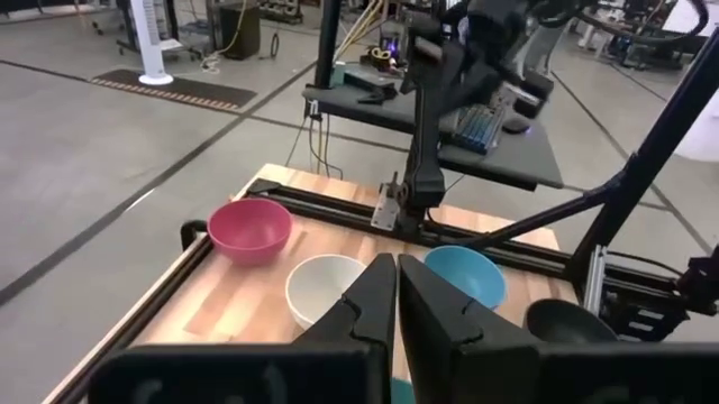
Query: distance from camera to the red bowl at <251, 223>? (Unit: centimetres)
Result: 73.3 centimetres.
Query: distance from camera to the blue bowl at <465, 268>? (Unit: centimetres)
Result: 69.7 centimetres.
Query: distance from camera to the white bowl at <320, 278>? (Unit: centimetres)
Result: 62.6 centimetres.
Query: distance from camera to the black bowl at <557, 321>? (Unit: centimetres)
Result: 61.7 centimetres.
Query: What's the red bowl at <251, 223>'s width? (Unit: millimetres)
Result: 146 millimetres.
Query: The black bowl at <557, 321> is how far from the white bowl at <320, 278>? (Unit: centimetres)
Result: 41.2 centimetres.
